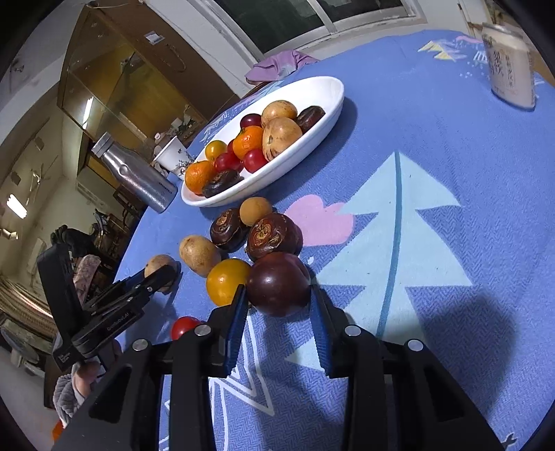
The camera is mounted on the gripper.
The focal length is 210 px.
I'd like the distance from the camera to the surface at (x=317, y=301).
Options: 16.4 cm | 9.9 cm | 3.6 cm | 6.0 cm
9.9 cm
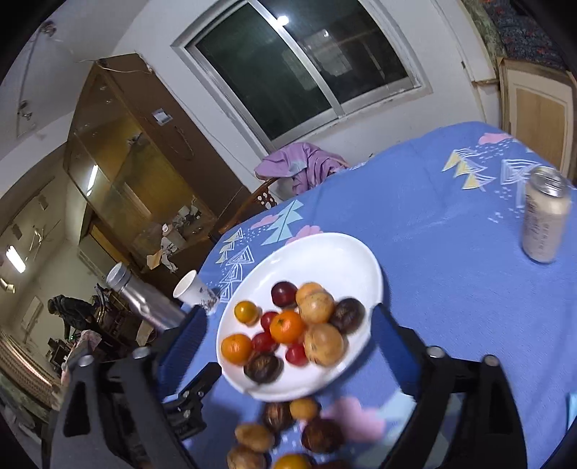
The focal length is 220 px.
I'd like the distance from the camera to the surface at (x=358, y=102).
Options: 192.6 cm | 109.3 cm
109.3 cm
